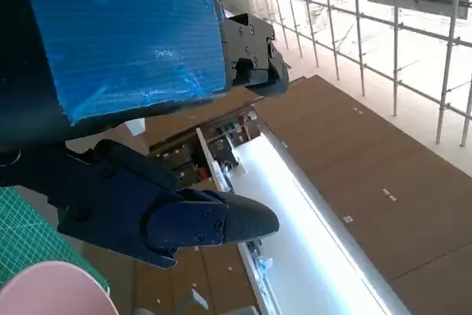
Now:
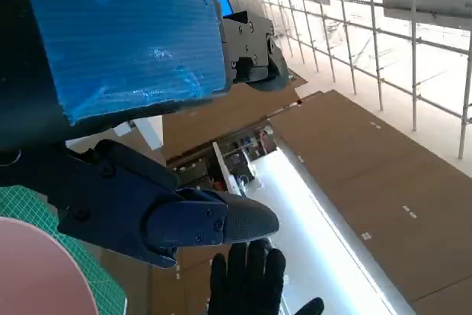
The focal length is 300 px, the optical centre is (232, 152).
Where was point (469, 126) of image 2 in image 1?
[446, 111]
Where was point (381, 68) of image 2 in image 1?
[363, 53]
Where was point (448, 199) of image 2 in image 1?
[425, 182]
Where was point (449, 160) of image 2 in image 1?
[428, 145]
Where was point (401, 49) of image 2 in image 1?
[383, 34]
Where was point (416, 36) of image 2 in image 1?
[399, 22]
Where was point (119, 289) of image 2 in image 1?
[101, 278]
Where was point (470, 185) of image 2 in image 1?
[446, 169]
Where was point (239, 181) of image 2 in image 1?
[223, 167]
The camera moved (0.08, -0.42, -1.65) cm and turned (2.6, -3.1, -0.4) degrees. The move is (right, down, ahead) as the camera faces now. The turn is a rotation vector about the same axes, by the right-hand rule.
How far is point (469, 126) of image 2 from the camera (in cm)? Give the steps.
In image 1: (446, 111)
Lens distortion: small
Without the rotation = (446, 111) rotated by (-2.6, 3.1, 0.4) degrees = (471, 125)
Disparity in x = 471 - 469 = 2 px, too small to triangulate
Depth by eye: about 271.5 cm
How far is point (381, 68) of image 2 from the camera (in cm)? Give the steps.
In image 1: (363, 53)
Lens distortion: small
Without the rotation = (363, 53) rotated by (-2.6, 3.1, 0.4) degrees = (381, 67)
Disparity in y = 67 - 68 = -1 px, too small to triangulate
Depth by eye: about 340.4 cm
